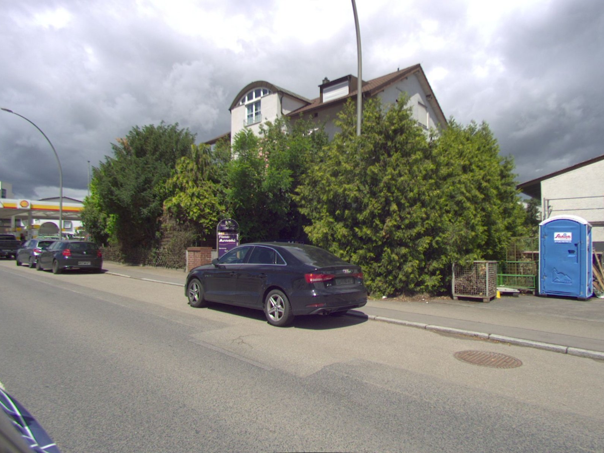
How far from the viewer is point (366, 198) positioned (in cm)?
904

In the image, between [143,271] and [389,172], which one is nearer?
[389,172]

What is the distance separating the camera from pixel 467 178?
1065 centimetres

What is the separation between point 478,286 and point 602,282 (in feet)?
15.5

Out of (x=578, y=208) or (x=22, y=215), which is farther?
(x=22, y=215)

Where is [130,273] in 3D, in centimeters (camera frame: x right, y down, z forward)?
(-752, 198, 1681)

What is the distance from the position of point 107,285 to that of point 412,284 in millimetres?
9852

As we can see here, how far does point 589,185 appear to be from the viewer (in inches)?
572

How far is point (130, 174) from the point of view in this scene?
17725 mm

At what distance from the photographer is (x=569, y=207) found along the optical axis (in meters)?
15.0

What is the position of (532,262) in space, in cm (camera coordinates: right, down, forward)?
(809, 124, 1289)

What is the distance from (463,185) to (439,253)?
7.20 ft

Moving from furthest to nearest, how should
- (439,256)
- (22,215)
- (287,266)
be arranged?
(22,215)
(439,256)
(287,266)

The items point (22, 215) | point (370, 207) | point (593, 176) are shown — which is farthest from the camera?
point (22, 215)

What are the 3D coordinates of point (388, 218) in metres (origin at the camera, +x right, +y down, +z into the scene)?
(2.09, -0.18, 9.01)

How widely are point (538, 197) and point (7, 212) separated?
206ft

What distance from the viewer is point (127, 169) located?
1970 centimetres

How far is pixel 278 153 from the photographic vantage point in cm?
1600

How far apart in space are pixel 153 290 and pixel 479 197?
9.96 metres

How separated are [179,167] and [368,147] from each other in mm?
11134

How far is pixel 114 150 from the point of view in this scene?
20.4 meters

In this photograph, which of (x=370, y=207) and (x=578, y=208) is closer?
(x=370, y=207)

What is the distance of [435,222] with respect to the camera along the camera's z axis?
30.2 ft
